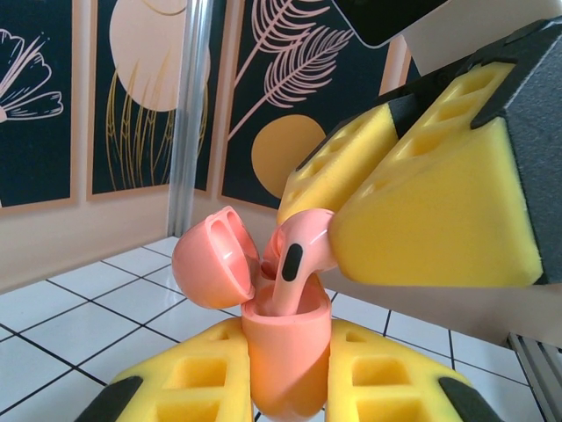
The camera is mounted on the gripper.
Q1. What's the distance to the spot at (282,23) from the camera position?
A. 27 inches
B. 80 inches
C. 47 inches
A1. A. 27 inches

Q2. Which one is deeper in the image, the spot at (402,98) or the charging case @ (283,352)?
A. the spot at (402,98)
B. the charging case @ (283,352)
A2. A. the spot at (402,98)

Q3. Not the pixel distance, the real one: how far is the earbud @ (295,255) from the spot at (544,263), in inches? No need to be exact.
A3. 2 inches.

